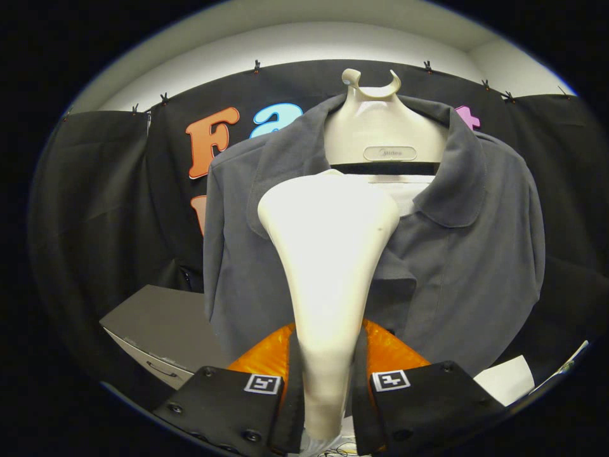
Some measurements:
Tell me the distance from the camera to the steamer seen at <328, 254>. Around 11.5cm.
what depth is the jacket seen at <462, 254> at Around 16.5cm.
Camera distance of the spot at <399, 108>? Around 17.0cm.
Answer this for the image: the spot at <299, 341> closer to the camera than the spot at <281, 311>? Answer yes or no. Yes.
Where along the depth axis is the spot at <339, 243>, counting from the camera? Around 11.6cm.
How far does the camera sit from the spot at <347, 261>? Around 11.3cm.
please estimate depth for the spot at <164, 270> Around 97.7cm.
